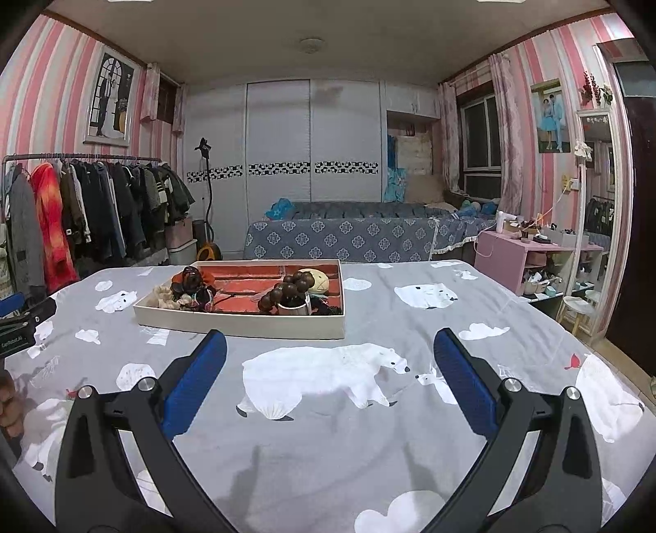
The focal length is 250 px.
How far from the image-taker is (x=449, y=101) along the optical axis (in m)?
2.71

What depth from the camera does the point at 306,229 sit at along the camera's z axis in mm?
1595

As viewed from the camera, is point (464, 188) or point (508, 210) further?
point (464, 188)

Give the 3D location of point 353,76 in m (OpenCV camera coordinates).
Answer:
(0.386, -2.715, 3.006)

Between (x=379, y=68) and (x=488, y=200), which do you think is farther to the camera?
(x=379, y=68)

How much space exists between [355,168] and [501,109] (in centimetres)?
218.6

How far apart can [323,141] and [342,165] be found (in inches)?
17.37

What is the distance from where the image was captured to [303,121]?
3.21 m

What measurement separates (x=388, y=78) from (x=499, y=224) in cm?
288.2

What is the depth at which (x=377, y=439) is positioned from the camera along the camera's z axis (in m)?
0.16

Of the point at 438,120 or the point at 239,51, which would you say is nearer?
the point at 239,51

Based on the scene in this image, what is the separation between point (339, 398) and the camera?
0.21 meters

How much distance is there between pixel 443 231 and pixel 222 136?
3225 millimetres

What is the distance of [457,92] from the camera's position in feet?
8.62

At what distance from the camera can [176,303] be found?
1.115 feet

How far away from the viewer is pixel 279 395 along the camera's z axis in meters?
0.22

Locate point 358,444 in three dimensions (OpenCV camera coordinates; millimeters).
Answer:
(25, 143, 158)

